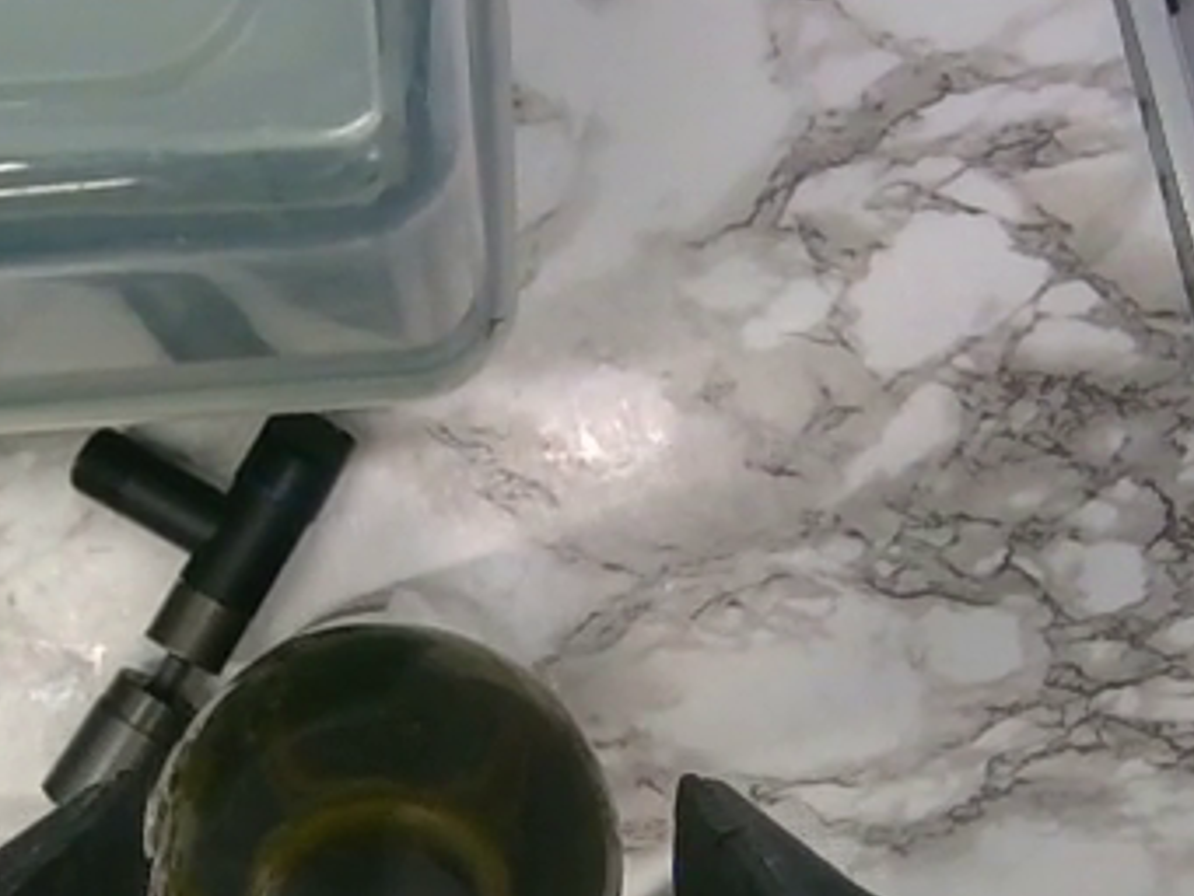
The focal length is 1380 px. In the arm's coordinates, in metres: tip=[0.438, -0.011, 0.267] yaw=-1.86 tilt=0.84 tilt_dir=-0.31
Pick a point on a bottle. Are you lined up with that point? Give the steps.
Bottle: at (383, 838)
Spot straight below the gripper: (412, 769)
Error right in the image ≈ -0.004 m
Error up in the image ≈ -0.007 m
Image right, in the arm's axes = (cos(yaw), sin(yaw)) = (cos(-1.86), sin(-1.86)) = (-0.285, -0.958)
Image up, in the arm's axes = (-sin(yaw), cos(yaw)) = (0.958, -0.285)
Move = error right × image right + error up × image up = -0.004 × (-0.285, -0.958) + (-0.007) × (0.958, -0.285) = (-0.006, 0.006) m
New position = tip + move = (0.438, -0.011) + (-0.006, 0.006) = (0.432, -0.005) m
Length of the move = √((-0.006)² + 0.006²) = 0.008 m
Lined up (within 0.02 m)? 0.008 < 0.02, so yes
